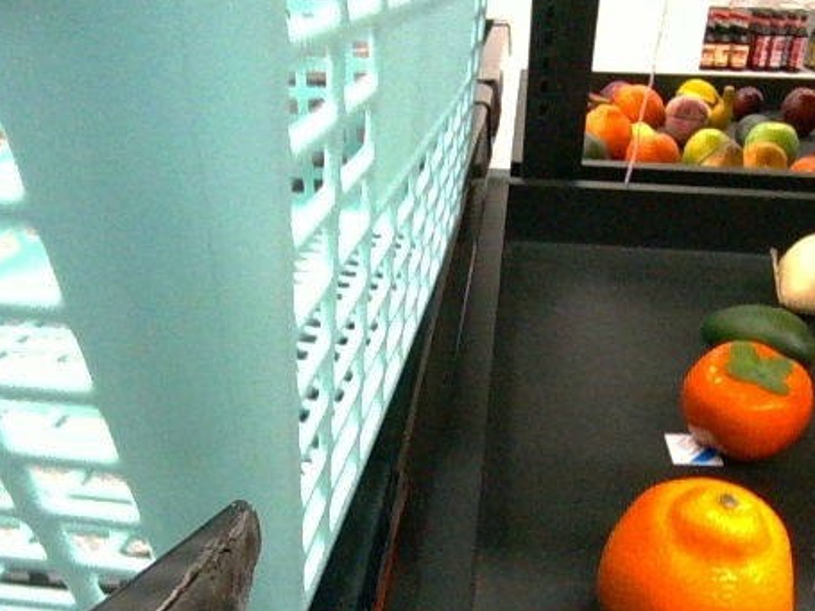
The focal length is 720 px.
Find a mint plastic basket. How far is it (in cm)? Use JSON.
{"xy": [169, 264], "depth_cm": 11.4}
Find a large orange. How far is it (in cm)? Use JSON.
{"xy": [697, 577], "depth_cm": 30.2}
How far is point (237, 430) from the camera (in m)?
0.137
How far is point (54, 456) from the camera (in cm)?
14.3
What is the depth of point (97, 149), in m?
0.102
